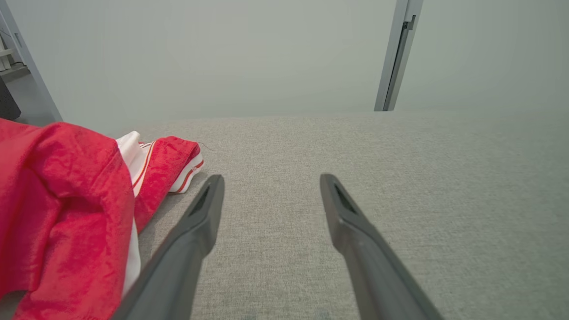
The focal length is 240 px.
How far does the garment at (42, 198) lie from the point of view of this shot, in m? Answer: 0.152 m
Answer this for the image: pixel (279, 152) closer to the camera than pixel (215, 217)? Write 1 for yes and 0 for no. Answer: 0
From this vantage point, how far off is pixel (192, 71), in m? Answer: 0.660 m
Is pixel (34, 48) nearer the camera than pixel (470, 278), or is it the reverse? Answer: pixel (470, 278)
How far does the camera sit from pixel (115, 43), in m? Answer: 0.609 m
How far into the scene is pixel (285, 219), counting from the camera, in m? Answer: 0.220 m
